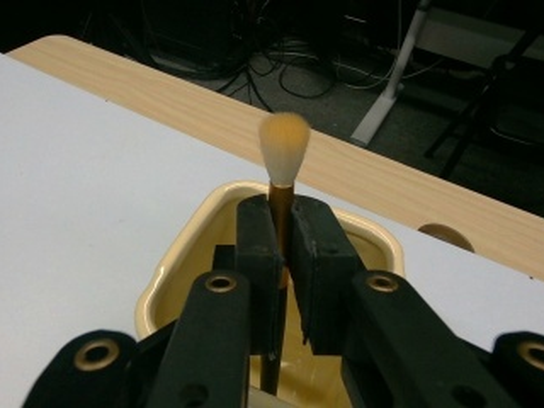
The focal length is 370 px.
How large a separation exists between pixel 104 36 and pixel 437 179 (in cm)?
136.8

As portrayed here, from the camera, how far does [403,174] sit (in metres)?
0.372

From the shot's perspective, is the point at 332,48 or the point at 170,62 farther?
the point at 332,48

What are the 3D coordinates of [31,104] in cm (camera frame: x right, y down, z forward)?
(-23.9, -9.9, 35.0)

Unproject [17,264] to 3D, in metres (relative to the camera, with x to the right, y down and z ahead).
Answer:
(-0.172, 0.041, 0.238)

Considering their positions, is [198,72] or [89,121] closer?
[89,121]

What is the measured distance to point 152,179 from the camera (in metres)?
0.302

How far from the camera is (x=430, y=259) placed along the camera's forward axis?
27.8cm

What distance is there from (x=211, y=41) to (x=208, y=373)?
163.6 centimetres

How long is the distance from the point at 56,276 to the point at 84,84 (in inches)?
10.81

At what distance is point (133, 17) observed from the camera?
1348mm

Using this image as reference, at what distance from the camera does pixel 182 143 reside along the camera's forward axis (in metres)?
0.336

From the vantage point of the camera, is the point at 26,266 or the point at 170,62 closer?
the point at 26,266

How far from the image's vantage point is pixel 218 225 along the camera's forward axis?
0.158 metres

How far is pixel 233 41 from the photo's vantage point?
158.3 centimetres

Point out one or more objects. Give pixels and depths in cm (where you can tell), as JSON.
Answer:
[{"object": "cup", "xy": [177, 269], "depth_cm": 13.1}, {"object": "thin brown-handled brush", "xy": [283, 145]}]

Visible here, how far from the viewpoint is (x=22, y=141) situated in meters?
0.315

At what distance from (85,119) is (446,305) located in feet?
1.124
